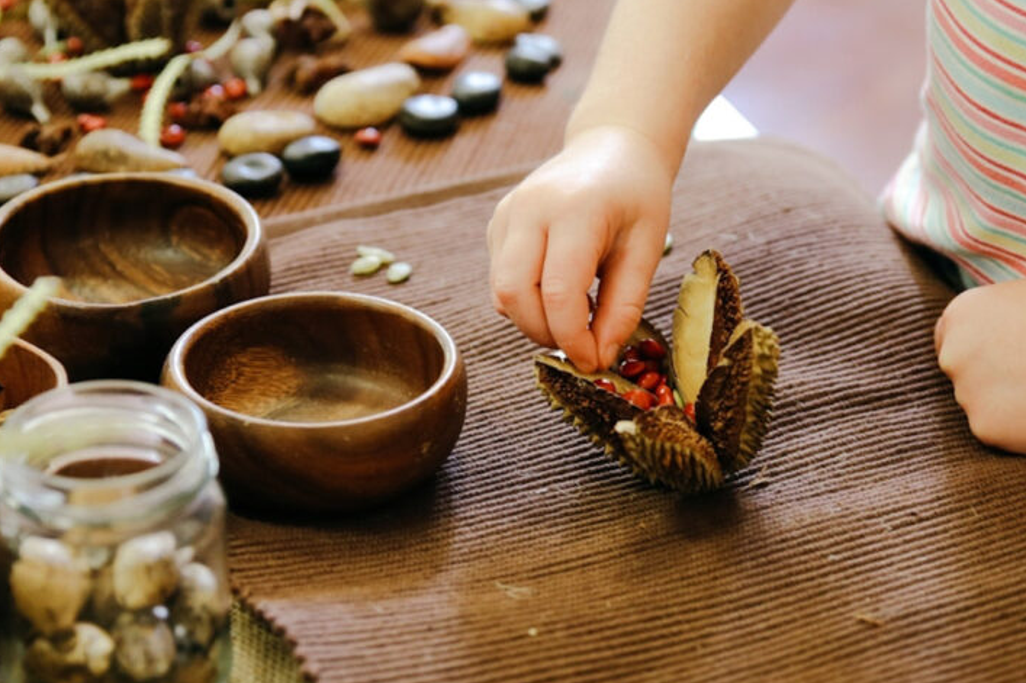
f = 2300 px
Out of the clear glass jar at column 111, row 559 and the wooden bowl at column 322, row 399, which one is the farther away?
The wooden bowl is the more distant one.

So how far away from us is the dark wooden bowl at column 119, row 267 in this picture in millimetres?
934 millimetres.

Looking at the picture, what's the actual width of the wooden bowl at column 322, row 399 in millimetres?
Close to 112 millimetres.

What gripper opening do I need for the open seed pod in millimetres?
Around 74 millimetres, I'd say.

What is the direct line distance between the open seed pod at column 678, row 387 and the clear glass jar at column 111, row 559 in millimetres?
That's roughly 254 millimetres.

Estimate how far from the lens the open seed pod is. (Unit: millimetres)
That's 869 millimetres.

